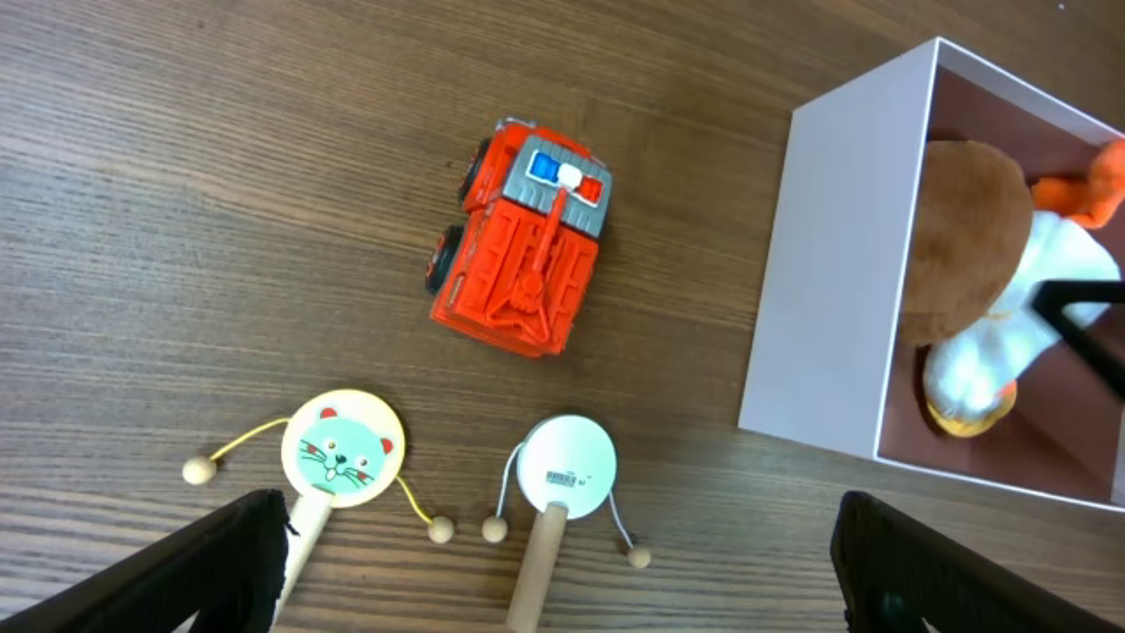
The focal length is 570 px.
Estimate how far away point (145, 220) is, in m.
0.23
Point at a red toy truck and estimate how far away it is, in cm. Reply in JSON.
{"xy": [510, 271], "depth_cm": 21.0}
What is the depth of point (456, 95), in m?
0.27
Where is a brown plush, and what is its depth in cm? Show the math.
Pixel: (974, 194)
Edges: (956, 332), (984, 144)
Apparent span = √((984 − 956)² + (332 − 144)²) = 190 px
True span ≈ 9.4 cm
Depth = focal length × true span ÷ apparent span = 570 × 9.4 ÷ 190 = 28.2 cm
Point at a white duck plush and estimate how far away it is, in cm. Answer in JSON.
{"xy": [978, 361], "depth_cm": 32.4}
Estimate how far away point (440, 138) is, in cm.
27.0
